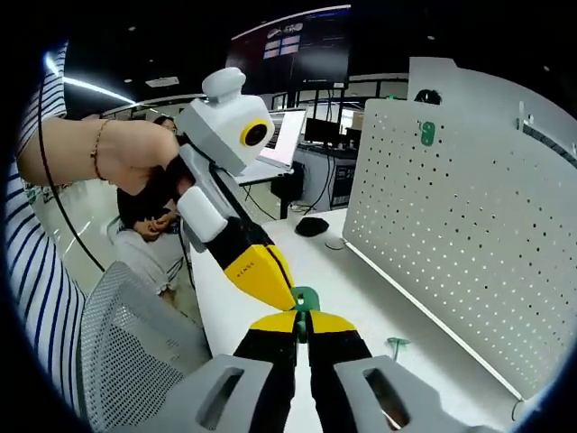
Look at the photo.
**Calculate the distance from the point at (445, 226) to the point at (422, 281). I need it in centimetres.**
The point at (445, 226) and the point at (422, 281) sit about 12 cm from each other.

**Work out how far the point at (351, 144) is from the camera's viewpoint. I need it in centimetres.**
The point at (351, 144) is at a depth of 319 cm.

**How far off is the point at (225, 350) from whoever took this picture? I need it in centimetres.**
The point at (225, 350) lies at roughly 22 cm from the camera.

**How much greater is the camera distance to the point at (445, 226) than to the point at (149, 154)? I need it in centimetres.**
The distance from the camera to the point at (445, 226) exceeds that to the point at (149, 154) by 15 cm.

**From this vantage point, how far off is the point at (303, 173)? I need it in centimetres.**
The distance from the camera to the point at (303, 173) is 254 cm.

**Which is the closer of the two, the point at (198, 204) or the point at (422, 281)?**
Comparing how far the point at (198, 204) and the point at (422, 281) are from the camera, the nearer is the point at (198, 204).

**What distance is there between the point at (351, 144) and the point at (149, 154)? I need it in centimetres.**
The segment joining the point at (351, 144) and the point at (149, 154) has a length of 353 cm.

**Now find how far the point at (303, 173) is from the point at (225, 350). I need it in centimetres.**
The 3D distance between the point at (225, 350) and the point at (303, 173) comes to 247 cm.

